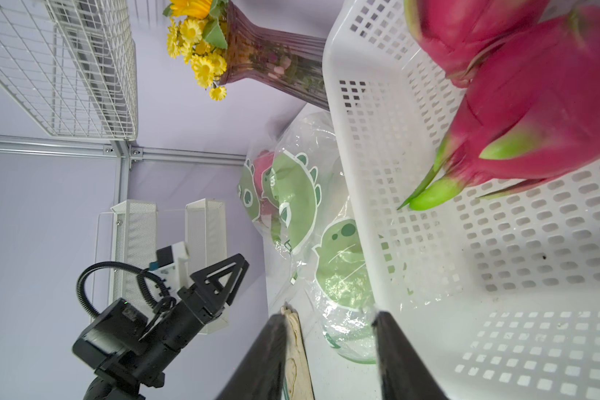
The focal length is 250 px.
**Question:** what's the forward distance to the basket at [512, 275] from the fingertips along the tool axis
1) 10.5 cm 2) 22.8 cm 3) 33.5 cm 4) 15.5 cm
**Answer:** 1)

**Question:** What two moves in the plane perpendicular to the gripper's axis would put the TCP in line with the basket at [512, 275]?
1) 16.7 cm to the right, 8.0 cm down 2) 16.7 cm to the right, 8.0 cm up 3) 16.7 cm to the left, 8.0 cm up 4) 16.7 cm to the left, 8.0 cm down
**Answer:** 1)

